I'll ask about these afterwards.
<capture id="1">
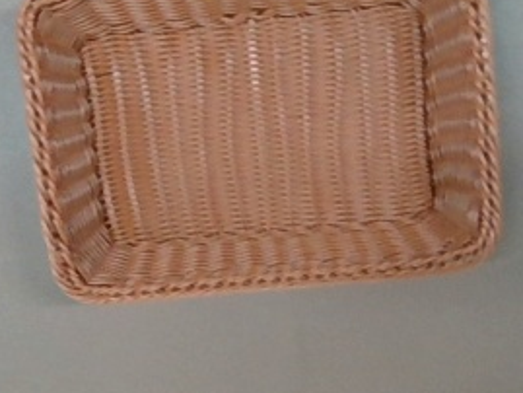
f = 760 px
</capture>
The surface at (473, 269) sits 640 millimetres from the camera.
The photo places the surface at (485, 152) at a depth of 567 millimetres.
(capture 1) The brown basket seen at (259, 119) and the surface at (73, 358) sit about 260 millimetres from each other.
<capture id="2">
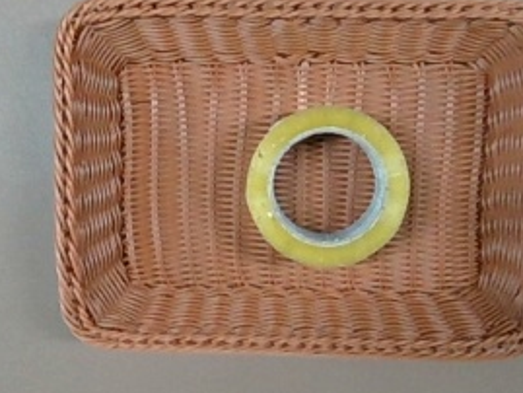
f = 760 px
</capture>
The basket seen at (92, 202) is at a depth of 544 millimetres.
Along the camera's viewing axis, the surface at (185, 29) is 535 millimetres out.
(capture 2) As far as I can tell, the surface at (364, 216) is 557 millimetres from the camera.
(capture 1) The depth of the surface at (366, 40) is 615 millimetres.
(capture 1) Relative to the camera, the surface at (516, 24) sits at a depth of 622 millimetres.
